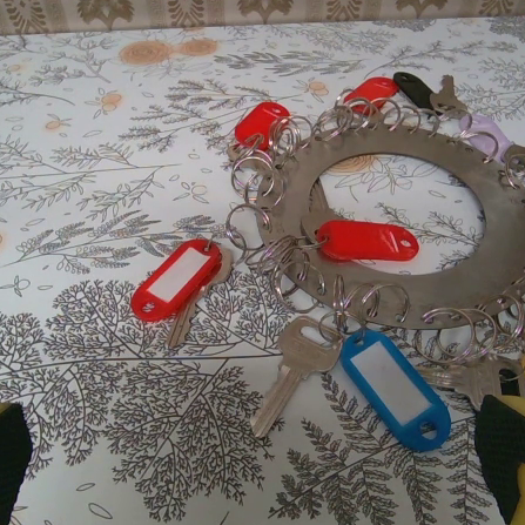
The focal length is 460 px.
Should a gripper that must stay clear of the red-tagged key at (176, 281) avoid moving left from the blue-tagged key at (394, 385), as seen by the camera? yes
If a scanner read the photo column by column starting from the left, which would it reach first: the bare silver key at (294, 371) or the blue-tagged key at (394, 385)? the bare silver key
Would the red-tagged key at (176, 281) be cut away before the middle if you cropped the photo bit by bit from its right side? no
